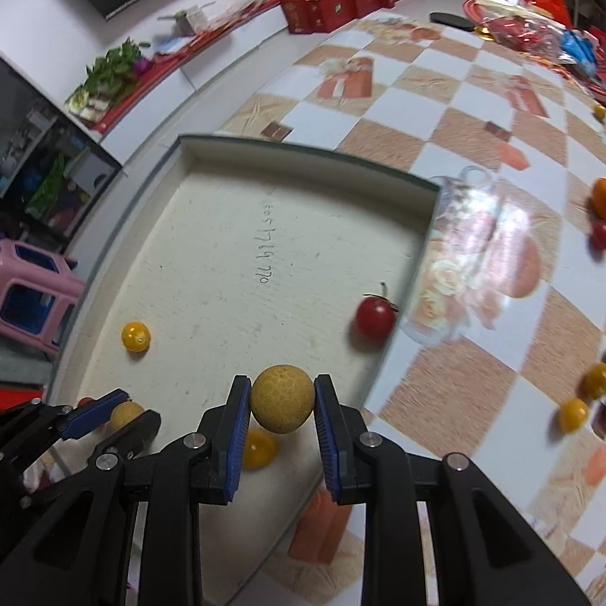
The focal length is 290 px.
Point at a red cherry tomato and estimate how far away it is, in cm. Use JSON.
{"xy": [376, 313], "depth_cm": 14.6}
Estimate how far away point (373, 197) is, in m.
0.179
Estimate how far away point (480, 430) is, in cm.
12.9
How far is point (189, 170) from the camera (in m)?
0.235
